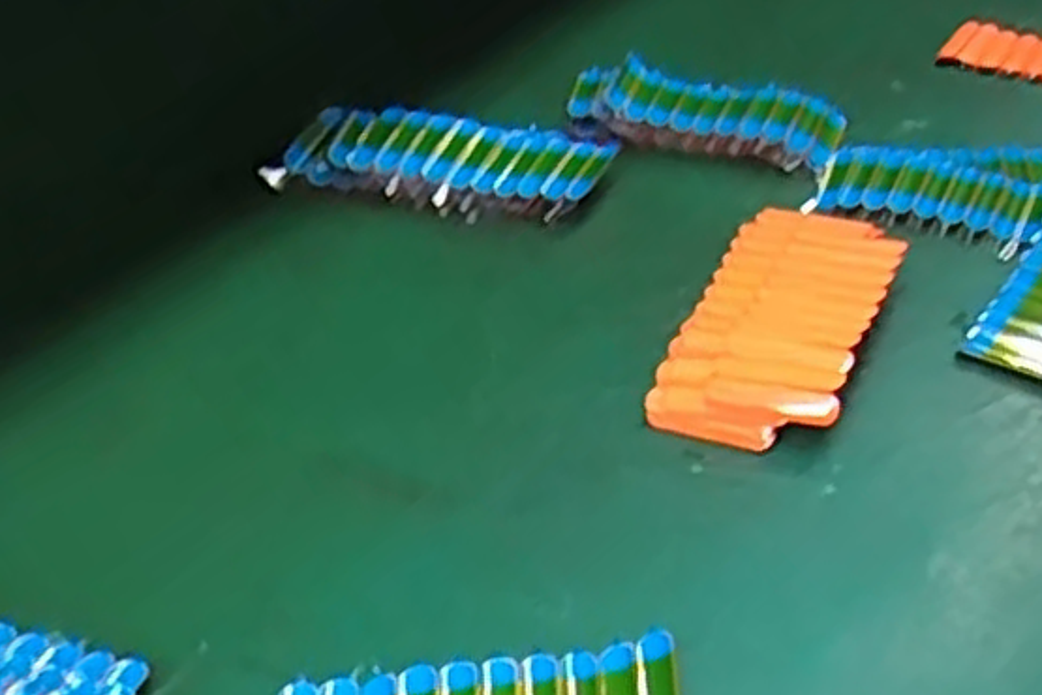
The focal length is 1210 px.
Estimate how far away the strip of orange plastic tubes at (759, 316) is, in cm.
61.5
